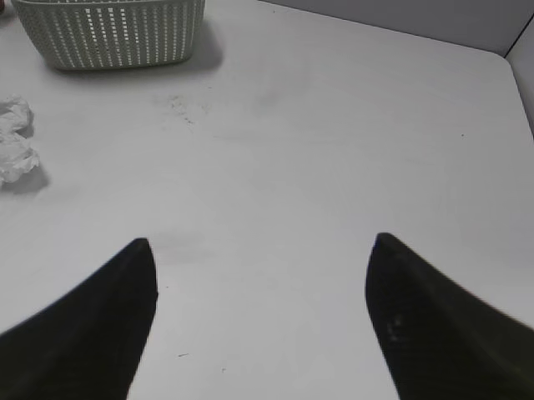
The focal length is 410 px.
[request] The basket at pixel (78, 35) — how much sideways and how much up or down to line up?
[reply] 0.189 metres left, 0.037 metres up
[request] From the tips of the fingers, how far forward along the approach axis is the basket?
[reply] Approx. 0.368 metres
